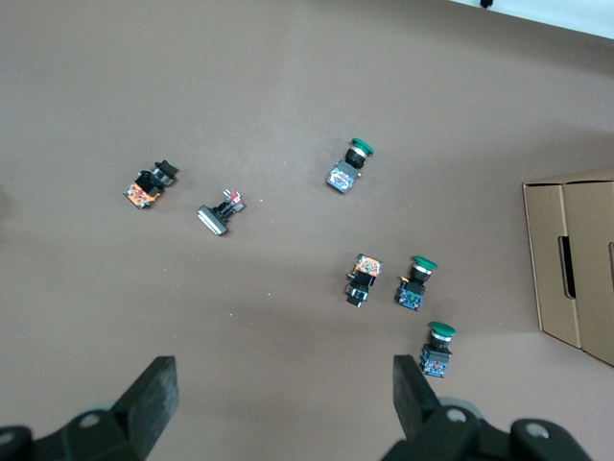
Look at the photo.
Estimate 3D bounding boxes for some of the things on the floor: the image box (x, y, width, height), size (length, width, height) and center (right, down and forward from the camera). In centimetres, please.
- small toy robot: [124, 160, 54, 49], [7.7, 3.9, 3.0], [-22.6, -6.9, 54.9] cm
- small toy robot: [197, 189, 48, 46], [6.2, 5.2, 2.9], [-12.3, -3.0, 55.5] cm
- small toy robot: [327, 138, 47, 55], [7.9, 3.8, 2.6], [6.4, -9.6, 55.9] cm
- small toy robot: [345, 254, 37, 53], [7.5, 3.8, 2.5], [8.2, 7.5, 57.1] cm
- small toy robot: [395, 256, 42, 55], [7.8, 3.9, 2.5], [16.5, 8.0, 57.4] cm

